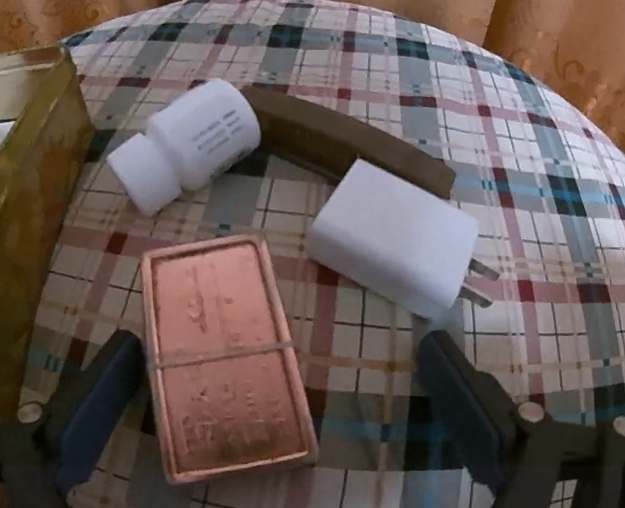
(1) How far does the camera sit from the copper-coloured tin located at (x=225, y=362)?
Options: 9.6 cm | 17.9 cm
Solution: 9.6 cm
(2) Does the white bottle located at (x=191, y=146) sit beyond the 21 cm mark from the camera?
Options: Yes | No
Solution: No
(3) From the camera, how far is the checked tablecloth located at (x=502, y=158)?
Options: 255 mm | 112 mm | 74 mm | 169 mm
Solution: 169 mm
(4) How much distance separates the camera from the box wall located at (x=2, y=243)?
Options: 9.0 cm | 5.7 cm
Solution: 9.0 cm
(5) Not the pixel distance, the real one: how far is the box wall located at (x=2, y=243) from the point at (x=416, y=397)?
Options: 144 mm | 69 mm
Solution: 144 mm
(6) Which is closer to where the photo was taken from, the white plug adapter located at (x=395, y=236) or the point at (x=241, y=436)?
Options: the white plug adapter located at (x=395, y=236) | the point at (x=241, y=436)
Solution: the point at (x=241, y=436)
